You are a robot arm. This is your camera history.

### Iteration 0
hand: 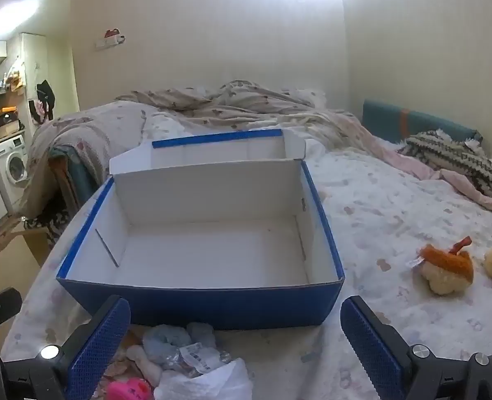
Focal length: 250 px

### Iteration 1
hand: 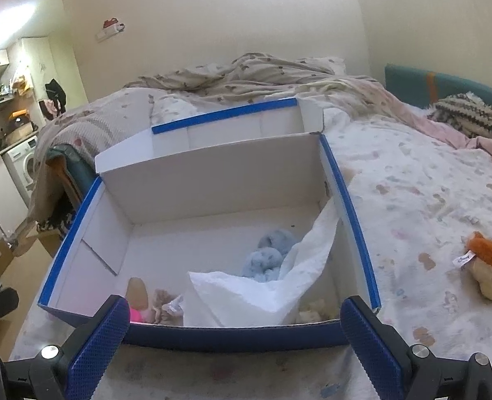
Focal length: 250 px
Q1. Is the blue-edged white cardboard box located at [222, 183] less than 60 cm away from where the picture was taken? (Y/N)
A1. Y

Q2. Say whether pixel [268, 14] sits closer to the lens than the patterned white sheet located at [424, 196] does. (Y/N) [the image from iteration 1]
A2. N

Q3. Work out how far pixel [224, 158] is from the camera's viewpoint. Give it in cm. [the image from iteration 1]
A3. 33.8 cm

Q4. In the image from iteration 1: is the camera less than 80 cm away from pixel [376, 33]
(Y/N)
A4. N

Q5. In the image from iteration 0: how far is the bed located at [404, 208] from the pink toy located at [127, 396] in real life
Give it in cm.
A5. 67.2 cm

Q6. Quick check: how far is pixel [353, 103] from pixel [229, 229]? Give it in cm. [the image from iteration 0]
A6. 178.4 cm

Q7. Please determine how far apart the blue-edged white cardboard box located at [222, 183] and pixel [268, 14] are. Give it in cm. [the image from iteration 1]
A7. 162.7 cm

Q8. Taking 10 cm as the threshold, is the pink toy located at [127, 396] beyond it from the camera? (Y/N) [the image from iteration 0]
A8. Y

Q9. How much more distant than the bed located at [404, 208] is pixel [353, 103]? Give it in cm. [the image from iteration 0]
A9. 121.6 cm

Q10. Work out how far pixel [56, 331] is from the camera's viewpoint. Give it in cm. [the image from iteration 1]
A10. 26.5 cm

